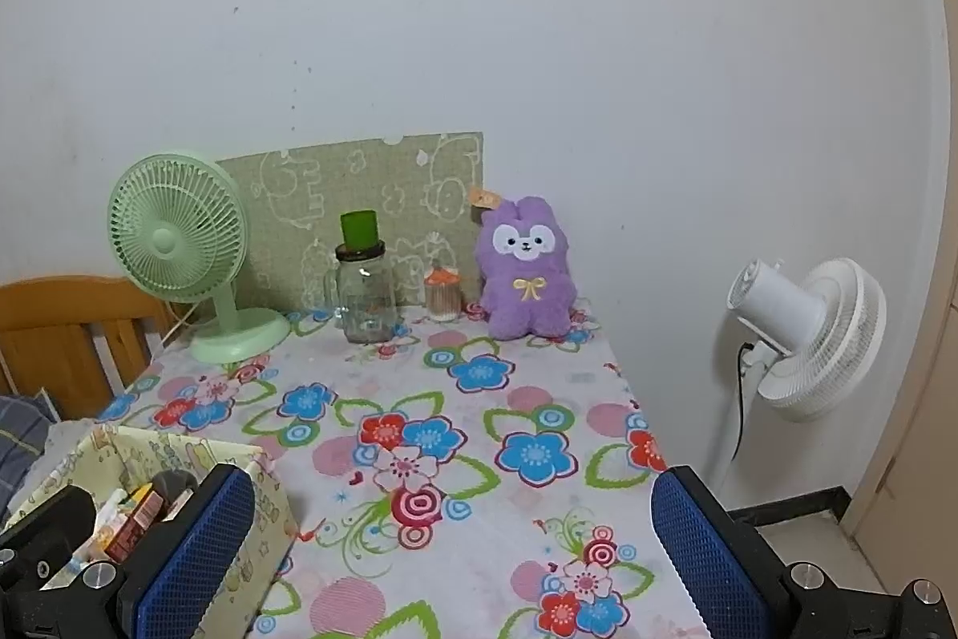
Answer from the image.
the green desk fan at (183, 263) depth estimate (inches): 23.0
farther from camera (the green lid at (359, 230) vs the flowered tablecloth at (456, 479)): green lid
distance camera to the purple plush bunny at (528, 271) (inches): 27.0
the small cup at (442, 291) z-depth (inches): 29.3
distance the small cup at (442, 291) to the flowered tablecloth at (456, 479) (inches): 14.0
